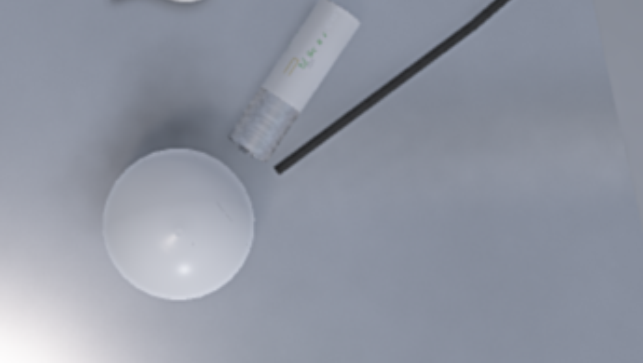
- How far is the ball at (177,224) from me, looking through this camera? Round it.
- 41 cm
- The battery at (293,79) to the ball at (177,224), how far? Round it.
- 8 cm
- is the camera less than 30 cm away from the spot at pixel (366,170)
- no
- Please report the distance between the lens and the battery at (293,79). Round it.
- 45 cm
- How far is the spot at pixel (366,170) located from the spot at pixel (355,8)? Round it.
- 6 cm
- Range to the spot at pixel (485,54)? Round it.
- 48 cm
